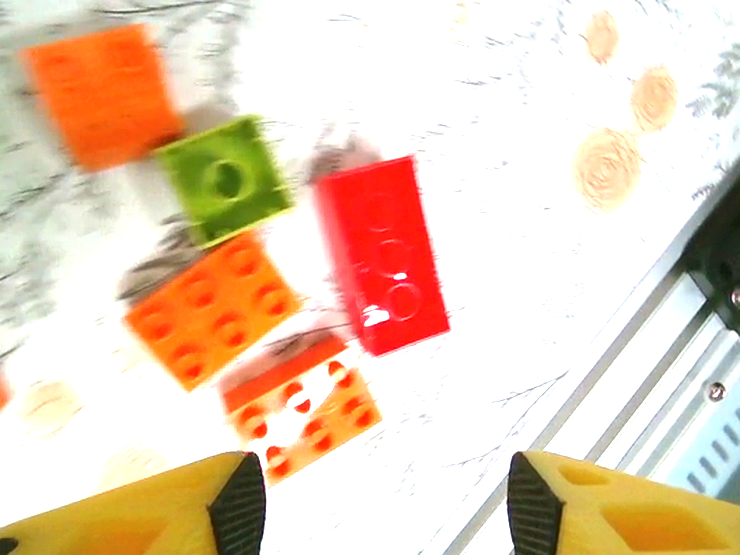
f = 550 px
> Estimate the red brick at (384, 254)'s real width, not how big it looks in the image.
1.4 in
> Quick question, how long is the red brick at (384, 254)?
2.5 in
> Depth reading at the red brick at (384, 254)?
7.3 in
